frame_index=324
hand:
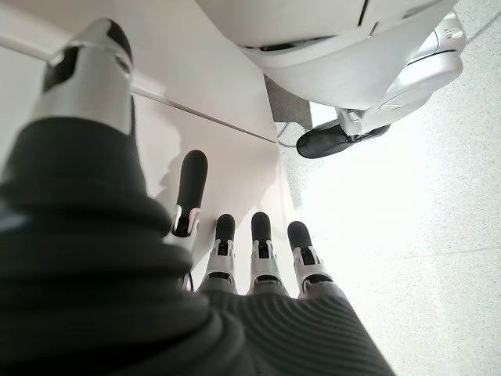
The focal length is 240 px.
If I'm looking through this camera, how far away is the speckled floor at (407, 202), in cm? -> 52.7
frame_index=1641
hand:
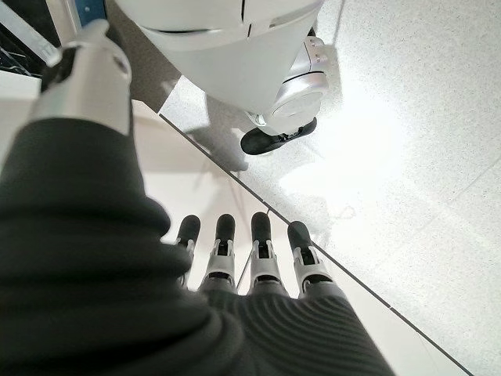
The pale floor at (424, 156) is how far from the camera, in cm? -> 55.4
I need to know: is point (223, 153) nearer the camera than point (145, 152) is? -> no
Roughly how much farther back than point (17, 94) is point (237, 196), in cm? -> 17.4
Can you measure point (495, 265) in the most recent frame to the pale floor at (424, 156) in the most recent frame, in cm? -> 29.7
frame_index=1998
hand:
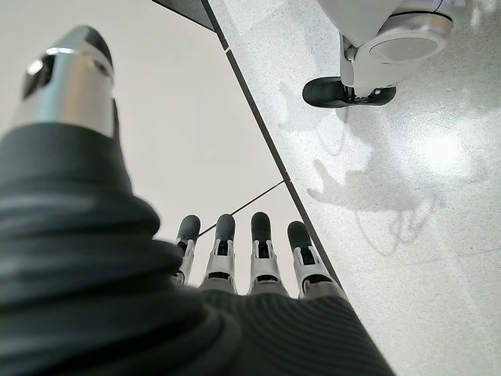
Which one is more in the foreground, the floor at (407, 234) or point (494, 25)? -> point (494, 25)
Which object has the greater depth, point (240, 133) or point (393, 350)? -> point (393, 350)
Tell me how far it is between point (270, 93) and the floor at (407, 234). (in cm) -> 46.2
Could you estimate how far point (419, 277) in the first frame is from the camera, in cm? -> 53.4
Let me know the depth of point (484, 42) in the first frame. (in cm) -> 46.7
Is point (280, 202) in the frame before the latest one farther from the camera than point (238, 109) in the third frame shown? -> yes
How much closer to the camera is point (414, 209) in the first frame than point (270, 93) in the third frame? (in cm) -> 10.0
